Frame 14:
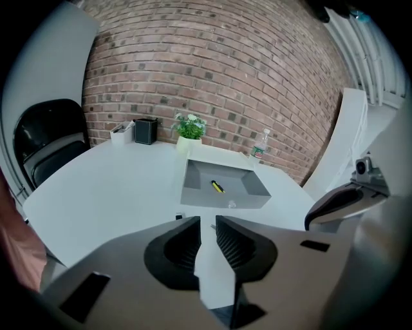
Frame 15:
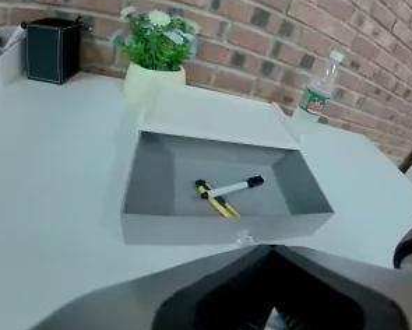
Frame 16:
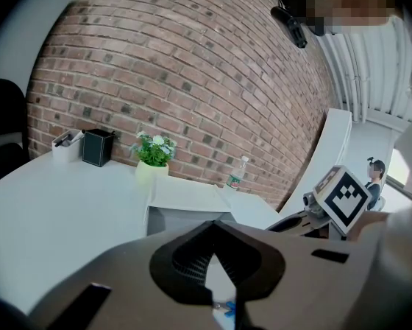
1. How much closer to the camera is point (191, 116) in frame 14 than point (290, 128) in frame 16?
34.1 cm
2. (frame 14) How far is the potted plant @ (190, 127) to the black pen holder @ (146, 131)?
21.8 cm
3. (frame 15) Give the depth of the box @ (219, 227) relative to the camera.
20.8 cm
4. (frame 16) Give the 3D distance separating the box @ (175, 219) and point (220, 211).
12.7 cm
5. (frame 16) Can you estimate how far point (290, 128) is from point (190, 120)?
75.7 cm
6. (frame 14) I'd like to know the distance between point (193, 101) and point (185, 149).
26.7 cm
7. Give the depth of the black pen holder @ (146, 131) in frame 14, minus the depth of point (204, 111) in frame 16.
-6.9 cm
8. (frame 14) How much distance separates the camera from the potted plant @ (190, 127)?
40.6 cm
